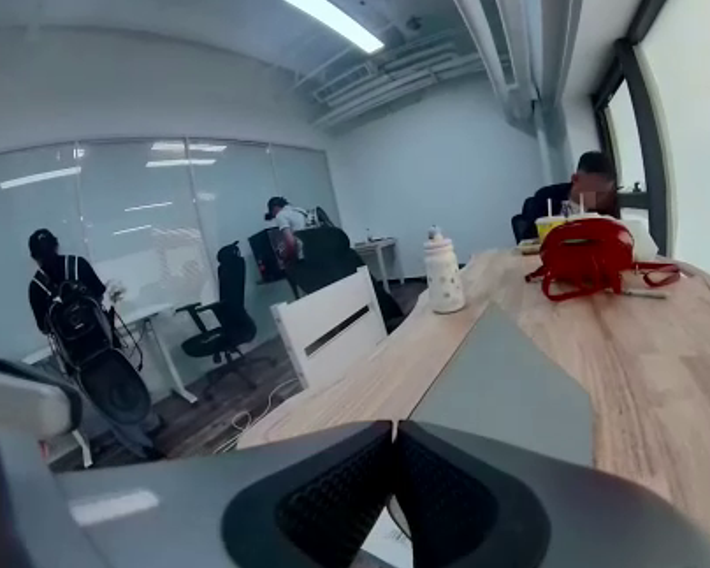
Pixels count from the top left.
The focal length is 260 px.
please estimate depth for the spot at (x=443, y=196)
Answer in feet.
Around 10.9 ft.

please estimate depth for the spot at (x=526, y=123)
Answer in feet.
Around 8.0 ft.

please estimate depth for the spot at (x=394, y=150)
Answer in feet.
Around 11.7 ft.

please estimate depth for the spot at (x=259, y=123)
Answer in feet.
Around 10.1 ft.

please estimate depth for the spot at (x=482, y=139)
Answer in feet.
Around 9.3 ft.

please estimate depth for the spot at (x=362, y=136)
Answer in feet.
Around 12.5 ft.

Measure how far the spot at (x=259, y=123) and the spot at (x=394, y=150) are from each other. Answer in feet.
Around 6.2 ft.

